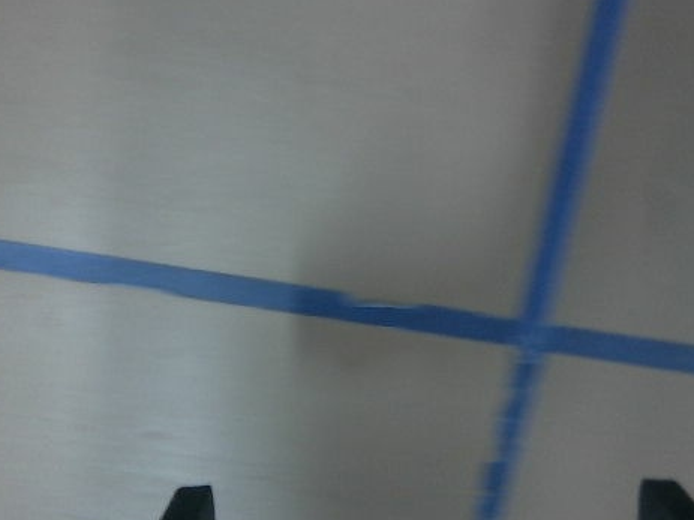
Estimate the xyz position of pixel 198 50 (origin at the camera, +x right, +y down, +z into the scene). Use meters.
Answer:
(-0.048, -0.068, 0.225)

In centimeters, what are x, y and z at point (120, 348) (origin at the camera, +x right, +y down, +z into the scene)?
(-7.9, 3.1, 24.6)

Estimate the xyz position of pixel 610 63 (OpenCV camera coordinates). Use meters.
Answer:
(0.086, -0.064, 0.223)

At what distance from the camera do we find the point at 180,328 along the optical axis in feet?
0.800

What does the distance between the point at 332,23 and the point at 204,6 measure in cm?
4.1

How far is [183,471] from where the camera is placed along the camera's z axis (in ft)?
0.835

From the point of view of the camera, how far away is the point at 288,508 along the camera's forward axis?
0.841ft

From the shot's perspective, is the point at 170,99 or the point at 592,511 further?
the point at 592,511

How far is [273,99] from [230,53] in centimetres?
2.0

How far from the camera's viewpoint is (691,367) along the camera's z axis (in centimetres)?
24.3

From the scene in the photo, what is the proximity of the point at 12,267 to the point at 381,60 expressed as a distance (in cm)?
14.4

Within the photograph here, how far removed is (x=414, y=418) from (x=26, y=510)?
0.479ft

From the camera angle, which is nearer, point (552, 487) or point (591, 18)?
point (591, 18)

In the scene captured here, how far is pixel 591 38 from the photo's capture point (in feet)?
0.726

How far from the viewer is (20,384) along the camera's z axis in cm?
25.0

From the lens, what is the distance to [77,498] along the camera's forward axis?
0.258m

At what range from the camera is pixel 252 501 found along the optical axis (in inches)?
10.09

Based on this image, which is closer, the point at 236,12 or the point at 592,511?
the point at 236,12

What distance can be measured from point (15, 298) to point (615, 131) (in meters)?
0.212

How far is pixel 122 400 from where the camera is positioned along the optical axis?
25.0 cm

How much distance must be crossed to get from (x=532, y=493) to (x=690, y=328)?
8.2 centimetres
